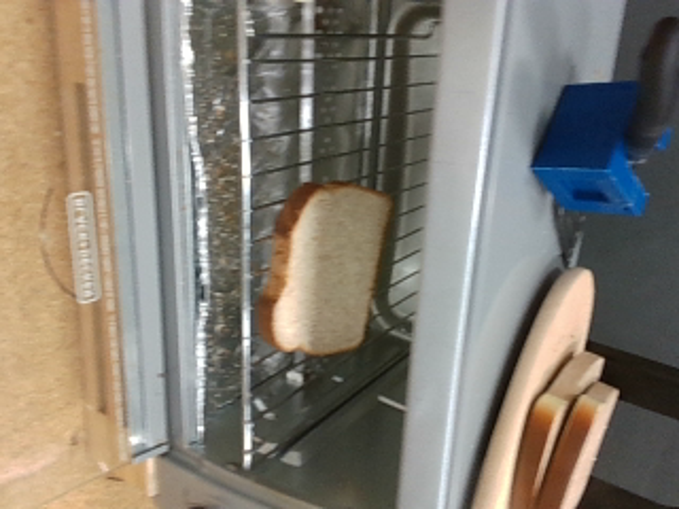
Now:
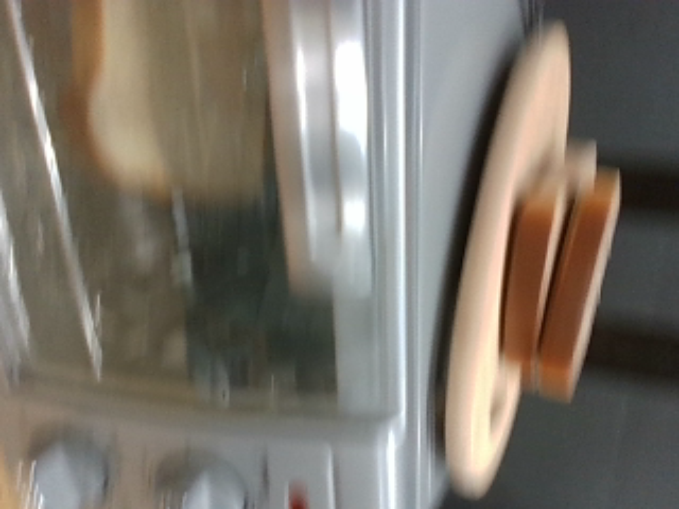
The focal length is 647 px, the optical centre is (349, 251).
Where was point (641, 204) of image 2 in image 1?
[638, 390]
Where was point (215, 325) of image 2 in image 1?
[318, 439]
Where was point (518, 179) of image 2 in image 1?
[535, 387]
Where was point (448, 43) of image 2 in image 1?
[494, 313]
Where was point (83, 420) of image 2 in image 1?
[230, 497]
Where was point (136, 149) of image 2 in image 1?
[292, 337]
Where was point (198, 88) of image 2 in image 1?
[332, 291]
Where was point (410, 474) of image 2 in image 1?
out of view
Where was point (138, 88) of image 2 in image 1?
[299, 301]
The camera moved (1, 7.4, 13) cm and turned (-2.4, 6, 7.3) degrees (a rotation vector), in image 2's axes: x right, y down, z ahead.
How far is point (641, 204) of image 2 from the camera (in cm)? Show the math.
Match in image 1: (638, 390)
Lens distortion: small
Corrected for the turn = (638, 390) rotated by (2.4, -6, -7.3) degrees = (571, 325)
Shift in y = 325 − 204 = 121 px
Pixels from centre = 325 − 251 = 74 px
Depth = (focal length × move down − pixels from centre × move ahead) ÷ shift = (647 × 7.4 − 74 × 13) ÷ 121 = (4787.8 − 962) ÷ 121 = 3825.8 ÷ 121 = 31.6 cm
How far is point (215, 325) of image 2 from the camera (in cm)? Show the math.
Match in image 1: (318, 439)
Lens distortion: small
Corrected for the turn = (318, 439) rotated by (2.4, -6, -7.3) degrees = (273, 418)
Shift in y = 418 − 325 = 93 px
Pixels from centre = 418 − 251 = 167 px
Depth = (focal length × move down − pixels from centre × move ahead) ÷ shift = (647 × 7.4 − 167 × 13) ÷ 93 = (4787.8 − 2171) ÷ 93 = 2616.8 ÷ 93 = 28.1 cm
